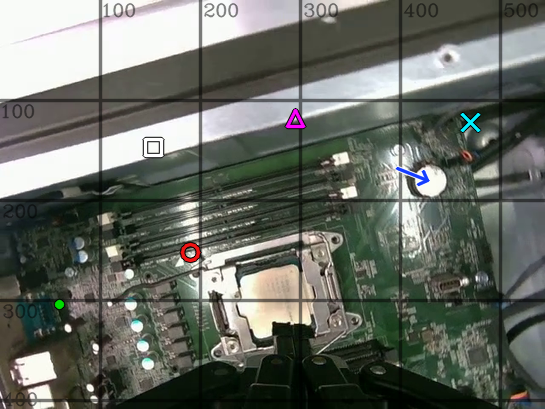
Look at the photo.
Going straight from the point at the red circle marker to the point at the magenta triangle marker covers seventeen centimetres.
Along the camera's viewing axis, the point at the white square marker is seven centimetres out.
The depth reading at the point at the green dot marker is twenty-three centimetres.
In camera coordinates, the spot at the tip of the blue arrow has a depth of twenty-one centimetres.
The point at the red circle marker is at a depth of twenty-two centimetres.
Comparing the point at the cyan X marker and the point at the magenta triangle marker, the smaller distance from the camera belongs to the point at the magenta triangle marker.
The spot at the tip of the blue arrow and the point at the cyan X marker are six centimetres apart.
